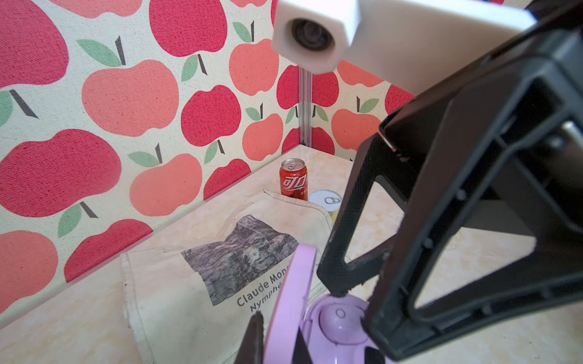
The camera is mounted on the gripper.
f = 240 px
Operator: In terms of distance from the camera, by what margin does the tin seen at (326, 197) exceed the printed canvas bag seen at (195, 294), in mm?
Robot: 218 millimeters.
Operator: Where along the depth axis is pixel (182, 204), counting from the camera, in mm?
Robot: 626 millimeters.
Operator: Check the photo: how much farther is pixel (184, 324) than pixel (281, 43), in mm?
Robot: 194 millimeters.
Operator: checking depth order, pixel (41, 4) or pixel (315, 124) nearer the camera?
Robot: Pixel (41, 4).
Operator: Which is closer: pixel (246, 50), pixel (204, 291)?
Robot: Pixel (204, 291).
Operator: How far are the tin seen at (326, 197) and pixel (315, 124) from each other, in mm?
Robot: 449 millimeters.
